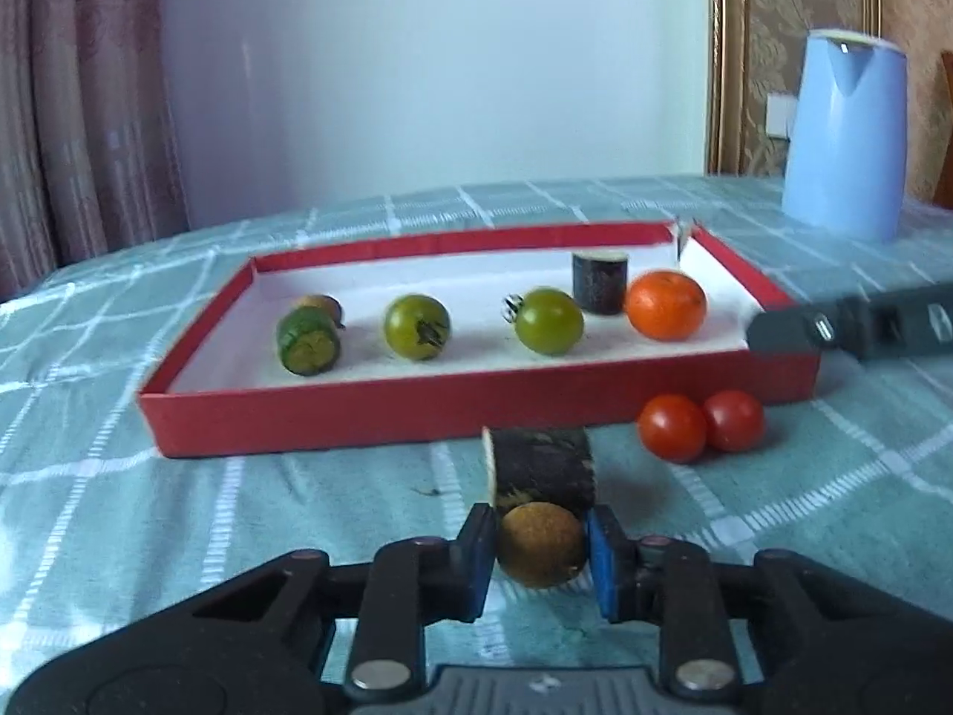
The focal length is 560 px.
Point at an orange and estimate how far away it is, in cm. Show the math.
Pixel: (664, 301)
Edge pixels: (623, 305), (706, 305)
Size in the image = 706 - 623 = 83 px
True size: about 4.7 cm
Depth = focal length * true size / size in the image = 560 * 4.7 / 83 = 31.7 cm
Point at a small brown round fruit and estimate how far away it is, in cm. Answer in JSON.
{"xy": [541, 536], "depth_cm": 13.6}
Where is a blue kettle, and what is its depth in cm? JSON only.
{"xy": [846, 161], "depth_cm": 49.9}
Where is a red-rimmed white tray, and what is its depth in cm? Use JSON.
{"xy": [219, 396], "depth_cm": 19.6}
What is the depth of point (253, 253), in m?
0.46
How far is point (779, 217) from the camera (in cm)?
57.1
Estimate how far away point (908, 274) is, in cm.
42.4
